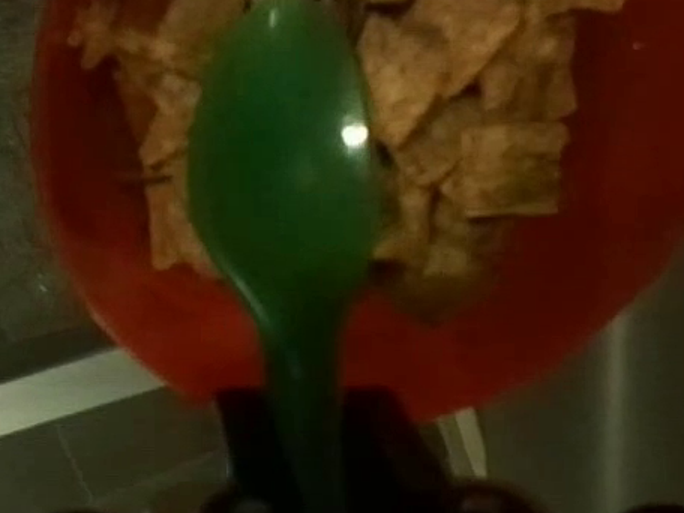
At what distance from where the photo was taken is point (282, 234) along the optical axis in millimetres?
173

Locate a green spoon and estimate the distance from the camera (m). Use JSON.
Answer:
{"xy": [282, 144], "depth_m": 0.174}

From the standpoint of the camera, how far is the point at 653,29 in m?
0.200

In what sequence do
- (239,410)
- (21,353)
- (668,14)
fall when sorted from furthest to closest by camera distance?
(21,353)
(668,14)
(239,410)

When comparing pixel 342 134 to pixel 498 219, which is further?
pixel 498 219

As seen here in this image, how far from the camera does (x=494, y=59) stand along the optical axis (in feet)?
0.641

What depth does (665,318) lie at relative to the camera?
0.279 m

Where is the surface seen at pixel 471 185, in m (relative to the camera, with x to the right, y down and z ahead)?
(0.022, -0.012, 0.207)

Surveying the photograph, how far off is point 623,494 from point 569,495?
0.013 metres

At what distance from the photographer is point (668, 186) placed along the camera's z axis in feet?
0.682

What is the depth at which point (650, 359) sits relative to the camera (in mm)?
284

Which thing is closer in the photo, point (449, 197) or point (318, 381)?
point (318, 381)

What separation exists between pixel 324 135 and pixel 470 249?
2.02 inches

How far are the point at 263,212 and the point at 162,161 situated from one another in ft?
0.123

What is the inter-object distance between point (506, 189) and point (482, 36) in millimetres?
31

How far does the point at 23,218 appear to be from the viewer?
3.423ft

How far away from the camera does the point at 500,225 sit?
215 mm

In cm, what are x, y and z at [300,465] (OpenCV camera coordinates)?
(-0.6, 3.0, 15.9)
